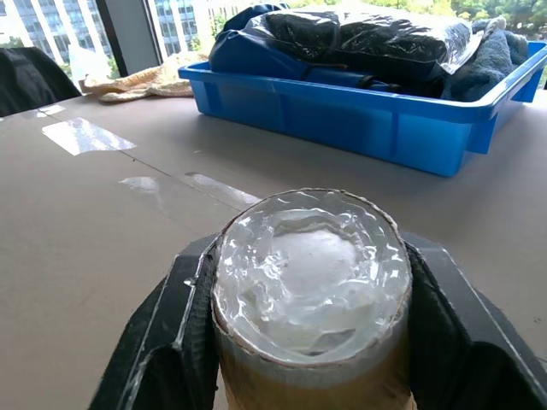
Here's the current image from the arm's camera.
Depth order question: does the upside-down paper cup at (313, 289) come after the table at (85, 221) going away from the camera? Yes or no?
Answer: no
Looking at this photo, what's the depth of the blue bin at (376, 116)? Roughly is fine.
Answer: The picture puts the blue bin at (376, 116) at a depth of 27cm.
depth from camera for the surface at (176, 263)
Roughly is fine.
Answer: The depth of the surface at (176, 263) is 8cm.
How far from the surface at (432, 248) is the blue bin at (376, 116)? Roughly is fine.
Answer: From the blue bin at (376, 116) to the surface at (432, 248) it is 21cm.
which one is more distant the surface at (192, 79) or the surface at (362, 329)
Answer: Depth comparison of the surface at (192, 79) and the surface at (362, 329): the farther is the surface at (192, 79).
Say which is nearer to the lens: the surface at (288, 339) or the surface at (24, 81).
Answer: Measured from the camera, the closer of the surface at (288, 339) and the surface at (24, 81) is the surface at (288, 339).
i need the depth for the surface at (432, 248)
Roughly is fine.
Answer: The picture puts the surface at (432, 248) at a depth of 8cm.
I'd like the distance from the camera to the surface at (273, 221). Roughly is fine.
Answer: The distance from the camera to the surface at (273, 221) is 9cm.
